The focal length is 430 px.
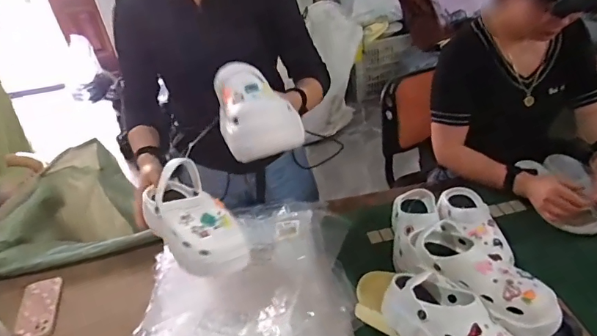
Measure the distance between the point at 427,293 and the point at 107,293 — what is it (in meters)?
0.98

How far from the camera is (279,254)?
98.0cm

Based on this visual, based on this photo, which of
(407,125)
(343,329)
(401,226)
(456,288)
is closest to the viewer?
(456,288)

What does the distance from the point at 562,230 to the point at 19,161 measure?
5.423 feet

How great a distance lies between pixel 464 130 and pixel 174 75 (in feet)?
2.65

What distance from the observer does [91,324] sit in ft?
4.19

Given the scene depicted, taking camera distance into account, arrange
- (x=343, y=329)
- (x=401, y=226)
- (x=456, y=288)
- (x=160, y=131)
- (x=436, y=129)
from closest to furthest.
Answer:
(x=456, y=288) < (x=343, y=329) < (x=401, y=226) < (x=160, y=131) < (x=436, y=129)

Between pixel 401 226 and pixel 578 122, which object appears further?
pixel 578 122

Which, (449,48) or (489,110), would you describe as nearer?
(449,48)

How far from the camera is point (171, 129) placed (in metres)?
1.10

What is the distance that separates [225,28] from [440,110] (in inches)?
27.84

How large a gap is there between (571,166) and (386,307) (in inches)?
32.33

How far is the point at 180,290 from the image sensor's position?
894 millimetres

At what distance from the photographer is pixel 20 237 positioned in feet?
3.77

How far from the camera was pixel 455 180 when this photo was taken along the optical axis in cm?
127.7

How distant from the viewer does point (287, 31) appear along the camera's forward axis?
1.02 meters

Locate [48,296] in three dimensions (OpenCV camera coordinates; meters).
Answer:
(-0.581, 0.299, 1.006)

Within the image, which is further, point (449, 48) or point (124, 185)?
point (124, 185)

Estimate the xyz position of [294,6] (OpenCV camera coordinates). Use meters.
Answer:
(-0.009, -0.375, 1.011)

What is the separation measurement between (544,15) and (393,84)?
2.143 ft

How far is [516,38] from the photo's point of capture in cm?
114.3

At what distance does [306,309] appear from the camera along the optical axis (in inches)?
32.22

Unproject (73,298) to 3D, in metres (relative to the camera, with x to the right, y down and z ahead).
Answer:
(-0.651, 0.379, 1.257)
